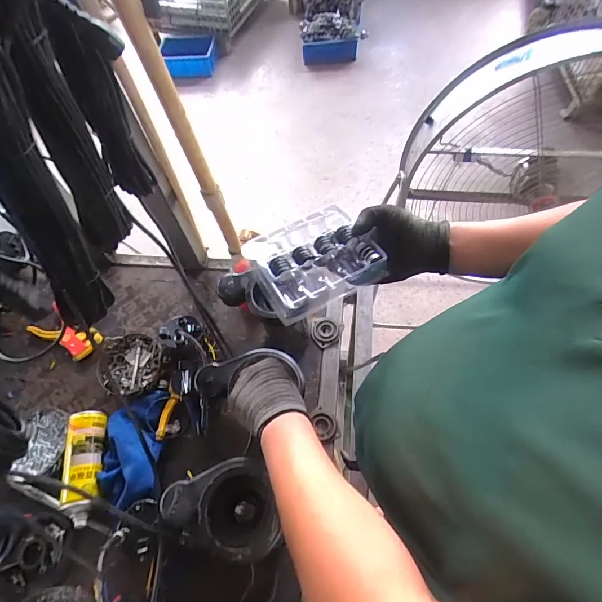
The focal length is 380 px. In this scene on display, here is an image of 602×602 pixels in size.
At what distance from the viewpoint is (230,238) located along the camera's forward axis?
927 mm

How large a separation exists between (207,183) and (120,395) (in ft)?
1.54

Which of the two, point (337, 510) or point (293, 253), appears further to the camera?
point (293, 253)

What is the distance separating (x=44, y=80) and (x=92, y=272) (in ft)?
0.68

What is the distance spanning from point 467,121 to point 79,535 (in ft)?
4.01

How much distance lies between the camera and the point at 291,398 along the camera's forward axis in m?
0.50

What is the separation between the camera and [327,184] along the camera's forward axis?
2.34 meters

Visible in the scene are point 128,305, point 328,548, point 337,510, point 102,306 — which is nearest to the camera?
point 328,548

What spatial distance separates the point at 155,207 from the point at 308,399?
485 mm

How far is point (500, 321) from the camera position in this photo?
0.34 metres

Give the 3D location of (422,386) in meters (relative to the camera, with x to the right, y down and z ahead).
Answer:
(0.118, 0.083, 0.370)

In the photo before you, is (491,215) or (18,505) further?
(491,215)

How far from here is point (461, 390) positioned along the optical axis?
1.050 feet

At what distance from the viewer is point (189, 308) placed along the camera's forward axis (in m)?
0.90

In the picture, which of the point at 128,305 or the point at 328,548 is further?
the point at 128,305

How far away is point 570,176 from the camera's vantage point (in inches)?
42.42

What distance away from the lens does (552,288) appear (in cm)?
29.3

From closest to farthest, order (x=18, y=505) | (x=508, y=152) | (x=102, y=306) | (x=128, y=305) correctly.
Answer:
(x=102, y=306) → (x=18, y=505) → (x=128, y=305) → (x=508, y=152)

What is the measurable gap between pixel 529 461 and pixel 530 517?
32 millimetres

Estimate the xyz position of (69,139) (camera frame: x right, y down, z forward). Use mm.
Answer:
(-263, -183, 432)

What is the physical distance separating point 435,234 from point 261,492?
434 millimetres

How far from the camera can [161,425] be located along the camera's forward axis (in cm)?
73.1

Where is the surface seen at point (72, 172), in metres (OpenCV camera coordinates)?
(-0.278, -0.156, 0.463)
